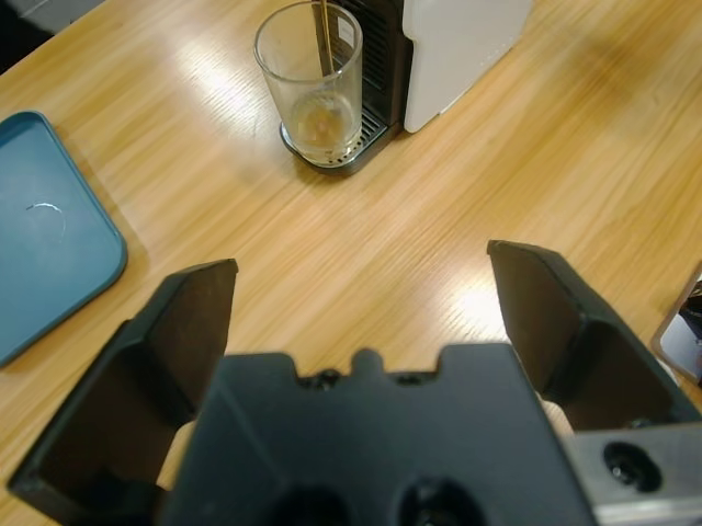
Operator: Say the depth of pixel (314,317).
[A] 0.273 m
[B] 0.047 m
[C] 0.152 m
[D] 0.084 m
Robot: A
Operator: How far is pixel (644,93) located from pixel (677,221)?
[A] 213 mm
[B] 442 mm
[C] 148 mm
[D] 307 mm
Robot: C
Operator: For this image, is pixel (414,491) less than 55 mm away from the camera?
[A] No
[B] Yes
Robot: B
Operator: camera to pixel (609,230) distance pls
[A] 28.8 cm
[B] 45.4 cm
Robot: A
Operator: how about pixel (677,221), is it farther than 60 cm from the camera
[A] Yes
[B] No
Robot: B
